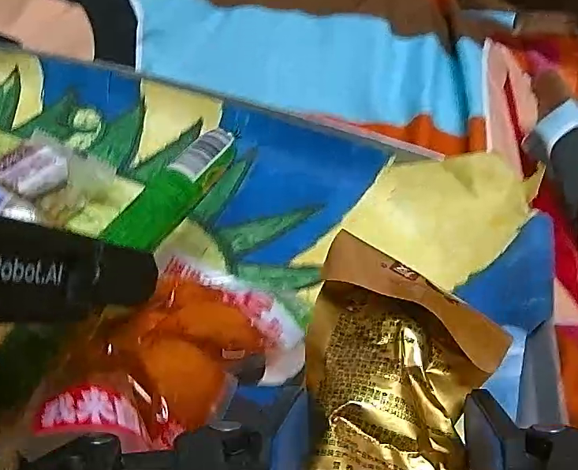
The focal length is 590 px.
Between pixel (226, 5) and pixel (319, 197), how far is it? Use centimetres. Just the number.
18.5

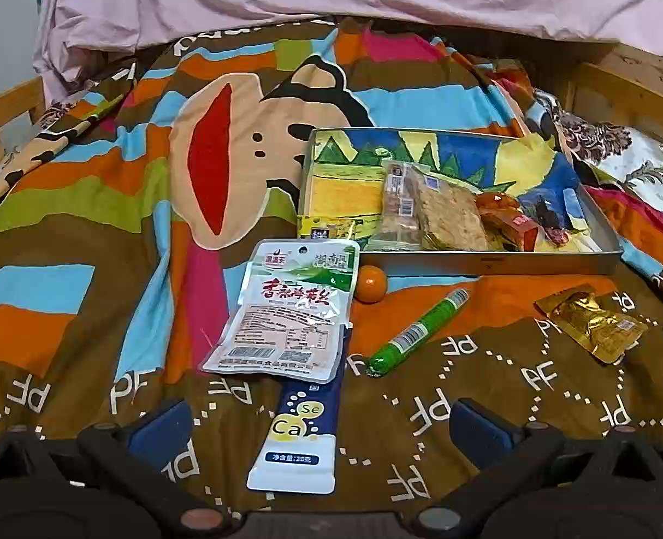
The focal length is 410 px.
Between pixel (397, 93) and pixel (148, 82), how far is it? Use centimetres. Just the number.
40.3

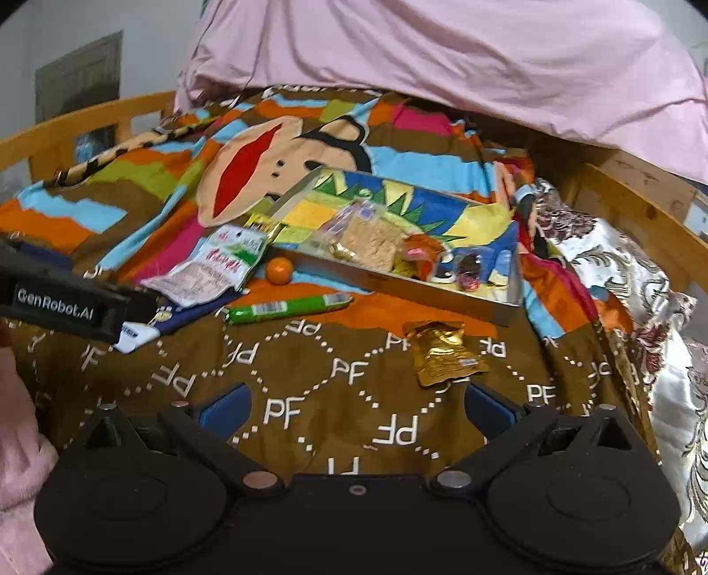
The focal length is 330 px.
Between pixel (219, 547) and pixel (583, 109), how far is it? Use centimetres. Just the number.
84.2

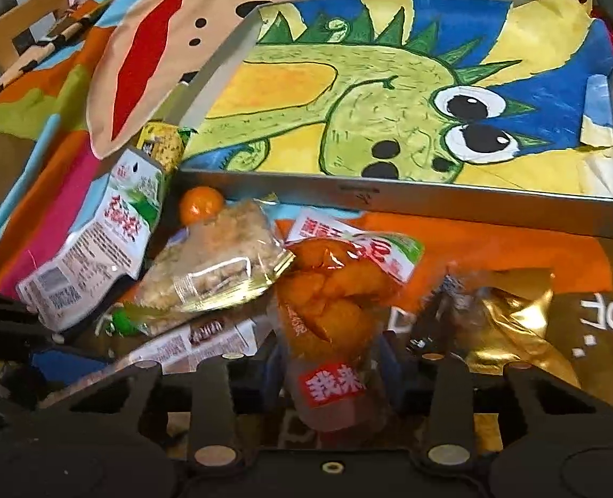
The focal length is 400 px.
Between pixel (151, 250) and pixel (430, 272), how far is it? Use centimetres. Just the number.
17.6

